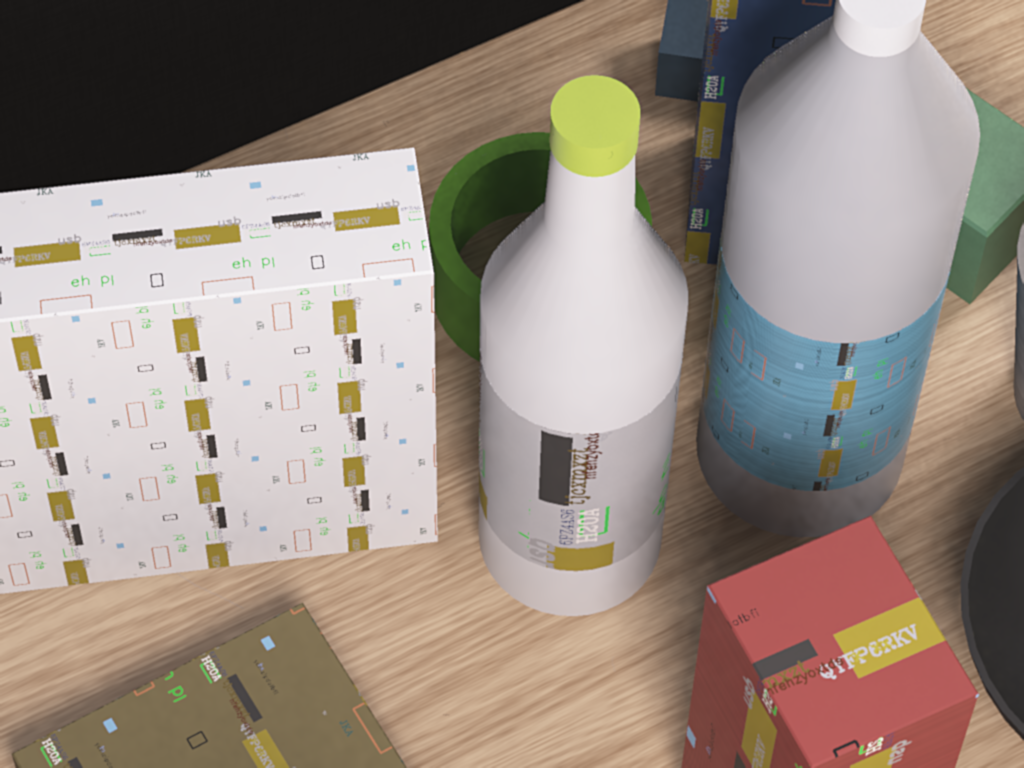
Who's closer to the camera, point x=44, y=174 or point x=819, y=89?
Point x=819, y=89.

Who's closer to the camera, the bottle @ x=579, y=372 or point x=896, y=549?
The bottle @ x=579, y=372.

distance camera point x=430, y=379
4.0 feet.

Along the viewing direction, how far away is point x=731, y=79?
4.2 feet.

